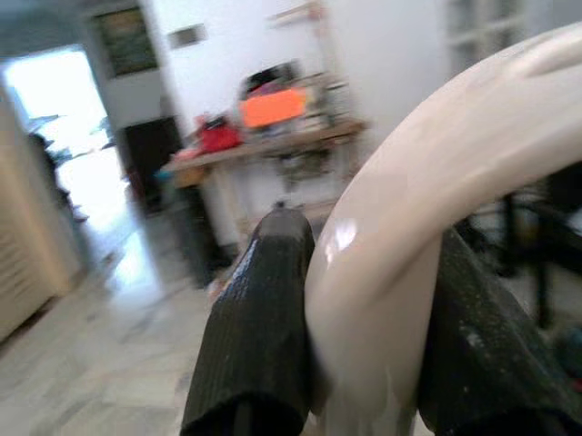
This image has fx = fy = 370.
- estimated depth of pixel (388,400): 60mm
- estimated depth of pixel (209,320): 62mm
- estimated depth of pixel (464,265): 64mm
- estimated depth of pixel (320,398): 61mm
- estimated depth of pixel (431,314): 59mm
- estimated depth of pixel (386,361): 58mm
